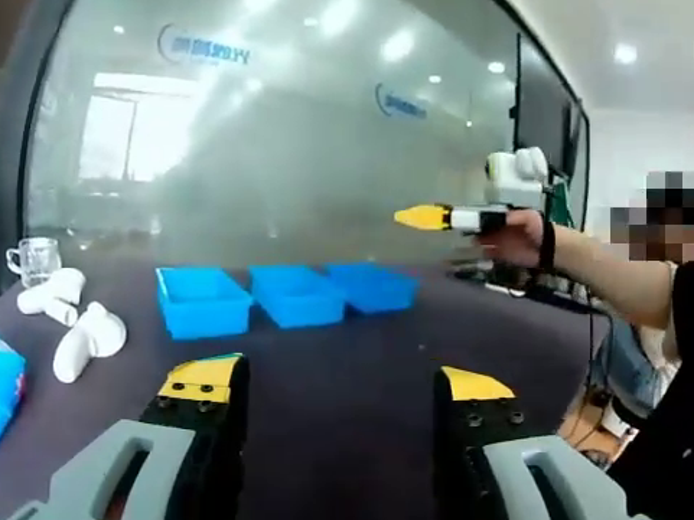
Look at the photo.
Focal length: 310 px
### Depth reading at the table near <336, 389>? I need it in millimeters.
307

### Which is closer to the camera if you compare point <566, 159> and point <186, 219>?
point <186, 219>

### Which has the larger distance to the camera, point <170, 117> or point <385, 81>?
point <385, 81>

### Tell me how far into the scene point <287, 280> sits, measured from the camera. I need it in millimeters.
573

